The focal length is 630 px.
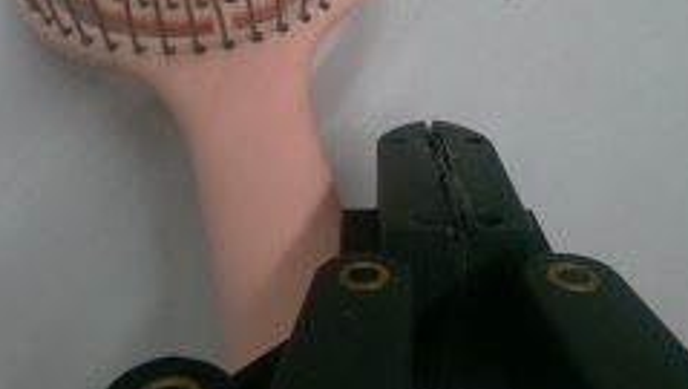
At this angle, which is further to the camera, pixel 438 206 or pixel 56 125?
pixel 56 125

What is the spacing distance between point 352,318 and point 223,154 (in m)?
0.04

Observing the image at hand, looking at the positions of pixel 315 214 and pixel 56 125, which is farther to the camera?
pixel 56 125

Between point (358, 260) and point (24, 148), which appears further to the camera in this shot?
point (24, 148)

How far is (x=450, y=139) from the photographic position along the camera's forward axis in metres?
0.10

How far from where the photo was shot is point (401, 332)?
2.48 inches

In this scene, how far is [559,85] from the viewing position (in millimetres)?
136

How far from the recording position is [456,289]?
0.08 m

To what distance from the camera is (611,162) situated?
5.20 inches

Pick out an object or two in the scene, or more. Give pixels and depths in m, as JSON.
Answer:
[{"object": "brush handle", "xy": [260, 208], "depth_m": 0.089}]

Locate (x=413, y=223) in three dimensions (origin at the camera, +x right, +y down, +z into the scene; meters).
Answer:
(0.009, 0.003, 0.079)

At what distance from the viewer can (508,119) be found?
132 mm

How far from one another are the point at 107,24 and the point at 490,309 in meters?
0.07

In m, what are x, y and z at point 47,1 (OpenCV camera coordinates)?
(-0.049, -0.032, 0.102)

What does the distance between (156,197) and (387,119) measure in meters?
0.05

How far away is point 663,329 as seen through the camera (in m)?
0.06

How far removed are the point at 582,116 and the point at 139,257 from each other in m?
0.10

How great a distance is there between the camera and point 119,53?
0.321ft
